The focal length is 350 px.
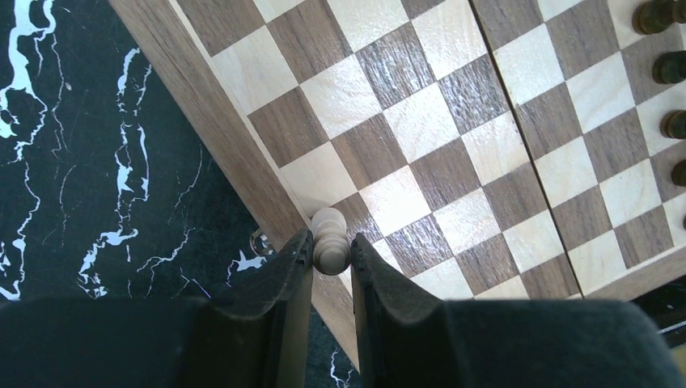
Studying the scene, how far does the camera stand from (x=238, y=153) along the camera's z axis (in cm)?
17.7

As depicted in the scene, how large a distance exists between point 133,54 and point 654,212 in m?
0.300

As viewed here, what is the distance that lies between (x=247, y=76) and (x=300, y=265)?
0.104 m

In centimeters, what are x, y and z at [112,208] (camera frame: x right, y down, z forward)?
(-13.3, 0.6, 20.6)

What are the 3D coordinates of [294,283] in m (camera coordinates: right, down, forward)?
(-0.011, 0.022, 0.089)

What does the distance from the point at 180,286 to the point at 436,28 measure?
0.209 metres

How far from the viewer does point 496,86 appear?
172mm

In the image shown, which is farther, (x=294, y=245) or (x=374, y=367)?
(x=294, y=245)

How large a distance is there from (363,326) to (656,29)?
19.7 cm

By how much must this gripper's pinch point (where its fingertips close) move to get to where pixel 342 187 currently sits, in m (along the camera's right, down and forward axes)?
(0.005, -0.023, 0.034)

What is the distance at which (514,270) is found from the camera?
203 millimetres

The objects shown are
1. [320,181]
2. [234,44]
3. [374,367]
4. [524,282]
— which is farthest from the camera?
[524,282]

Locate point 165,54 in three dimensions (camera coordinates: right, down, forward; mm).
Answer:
(-80, -67, 161)

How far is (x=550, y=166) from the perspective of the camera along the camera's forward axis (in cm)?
18.6

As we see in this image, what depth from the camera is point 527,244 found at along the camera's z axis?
198 mm

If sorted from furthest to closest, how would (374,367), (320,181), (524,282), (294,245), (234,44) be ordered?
1. (524,282)
2. (320,181)
3. (234,44)
4. (294,245)
5. (374,367)

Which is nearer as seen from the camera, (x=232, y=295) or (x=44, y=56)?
(x=232, y=295)

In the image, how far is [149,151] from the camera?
19.8 centimetres

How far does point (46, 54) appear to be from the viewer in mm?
181

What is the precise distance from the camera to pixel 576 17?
0.165 meters

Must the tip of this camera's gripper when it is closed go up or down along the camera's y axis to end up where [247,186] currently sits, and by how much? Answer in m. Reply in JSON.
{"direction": "up", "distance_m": 0.023}

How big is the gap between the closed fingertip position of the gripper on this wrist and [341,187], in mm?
42

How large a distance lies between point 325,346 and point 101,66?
0.217 meters

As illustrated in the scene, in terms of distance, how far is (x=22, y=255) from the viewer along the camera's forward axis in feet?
0.695

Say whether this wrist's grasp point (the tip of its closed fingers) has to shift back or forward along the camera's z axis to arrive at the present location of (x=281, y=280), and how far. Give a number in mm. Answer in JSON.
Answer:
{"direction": "back", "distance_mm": 60}

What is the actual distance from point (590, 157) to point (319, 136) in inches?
5.73

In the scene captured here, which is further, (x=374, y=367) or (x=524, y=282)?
(x=524, y=282)
